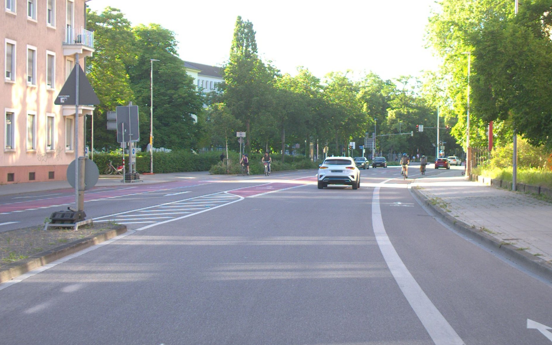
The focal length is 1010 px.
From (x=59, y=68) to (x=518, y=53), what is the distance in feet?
111

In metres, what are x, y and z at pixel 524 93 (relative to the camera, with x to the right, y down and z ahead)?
(7.00, -2.20, 28.41)

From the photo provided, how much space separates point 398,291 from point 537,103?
1799cm

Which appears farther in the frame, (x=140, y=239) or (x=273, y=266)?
(x=140, y=239)

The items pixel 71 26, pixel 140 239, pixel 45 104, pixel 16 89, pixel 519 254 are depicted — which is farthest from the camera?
pixel 71 26

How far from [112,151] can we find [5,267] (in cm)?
6533

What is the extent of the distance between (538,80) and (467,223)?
7110 millimetres

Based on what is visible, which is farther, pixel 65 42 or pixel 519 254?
pixel 65 42

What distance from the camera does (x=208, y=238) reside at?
17.8m

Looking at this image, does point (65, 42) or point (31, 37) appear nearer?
point (31, 37)

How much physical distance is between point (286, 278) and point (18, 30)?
4034 cm

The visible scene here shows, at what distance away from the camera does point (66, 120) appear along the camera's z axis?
2222 inches

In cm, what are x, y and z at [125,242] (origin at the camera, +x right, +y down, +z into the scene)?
(-244, 114, 1636)

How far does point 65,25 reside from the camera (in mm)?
56158

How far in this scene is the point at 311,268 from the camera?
44.8 feet

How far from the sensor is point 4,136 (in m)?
48.3

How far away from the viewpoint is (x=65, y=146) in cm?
5643

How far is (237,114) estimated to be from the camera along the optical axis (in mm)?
79270

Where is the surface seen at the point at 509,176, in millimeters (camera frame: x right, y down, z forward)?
(10343, 158, 44764)

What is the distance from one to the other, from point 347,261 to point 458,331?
5.85 m

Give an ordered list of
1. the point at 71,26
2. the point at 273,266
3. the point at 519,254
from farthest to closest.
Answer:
the point at 71,26, the point at 519,254, the point at 273,266

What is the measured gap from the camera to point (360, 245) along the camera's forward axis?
17.9 meters

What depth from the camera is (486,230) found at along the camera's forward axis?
2032 centimetres
